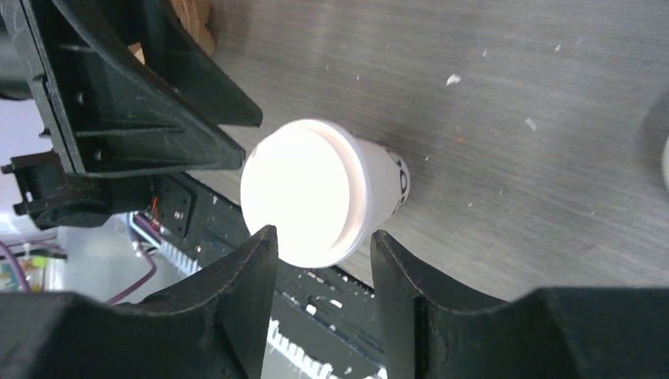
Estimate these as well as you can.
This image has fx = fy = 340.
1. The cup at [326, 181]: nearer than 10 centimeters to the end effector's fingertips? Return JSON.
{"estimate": true}
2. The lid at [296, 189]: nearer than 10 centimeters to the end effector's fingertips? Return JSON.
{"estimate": true}
